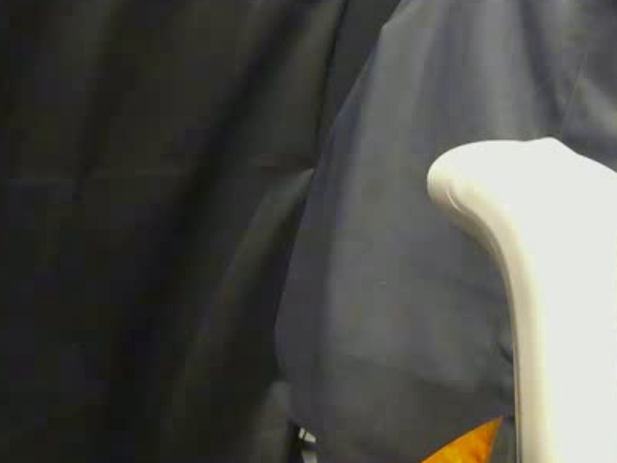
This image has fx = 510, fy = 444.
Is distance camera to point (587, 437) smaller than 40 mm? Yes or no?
No
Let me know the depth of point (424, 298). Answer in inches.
The range from the camera to point (424, 298) is 14.4 in.
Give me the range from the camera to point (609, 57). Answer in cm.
In camera coordinates, point (609, 57) has a depth of 32.3 cm.
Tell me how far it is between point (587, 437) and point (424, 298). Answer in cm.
In the real scene, point (587, 437) and point (424, 298) are separated by 26.5 cm, point to point.
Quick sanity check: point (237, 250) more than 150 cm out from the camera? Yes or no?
No
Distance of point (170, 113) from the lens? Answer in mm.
The camera sees point (170, 113) at a depth of 857 mm.
